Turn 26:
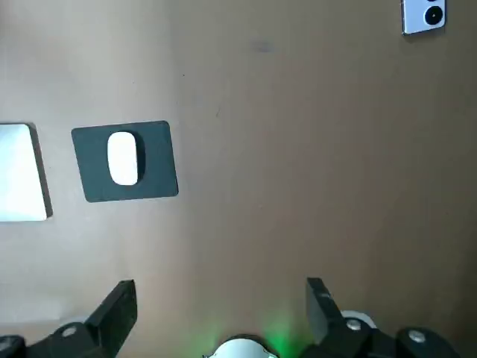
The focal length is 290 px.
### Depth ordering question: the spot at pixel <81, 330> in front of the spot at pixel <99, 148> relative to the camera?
Yes.

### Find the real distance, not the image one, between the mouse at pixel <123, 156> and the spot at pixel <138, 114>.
Approximately 9.2 centimeters.

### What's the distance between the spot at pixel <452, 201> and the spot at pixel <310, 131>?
Approximately 35.9 centimeters.

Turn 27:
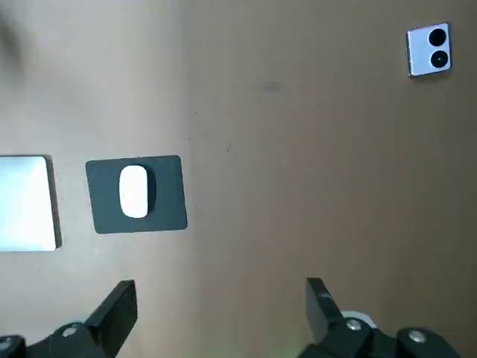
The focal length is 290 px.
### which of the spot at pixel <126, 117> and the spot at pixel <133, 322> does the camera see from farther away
The spot at pixel <126, 117>.

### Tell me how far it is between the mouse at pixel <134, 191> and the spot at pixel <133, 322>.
Approximately 50.6 centimeters.

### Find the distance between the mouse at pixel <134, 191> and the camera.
Approximately 60.8 centimeters.

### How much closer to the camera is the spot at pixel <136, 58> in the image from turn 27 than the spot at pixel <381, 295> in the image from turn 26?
11.3 centimeters.

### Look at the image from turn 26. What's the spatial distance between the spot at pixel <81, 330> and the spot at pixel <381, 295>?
Approximately 75.5 centimeters.

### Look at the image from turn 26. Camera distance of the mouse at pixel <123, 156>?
Approximately 59.8 centimeters.

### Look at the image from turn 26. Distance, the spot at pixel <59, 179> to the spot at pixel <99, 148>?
Approximately 11.8 centimeters.

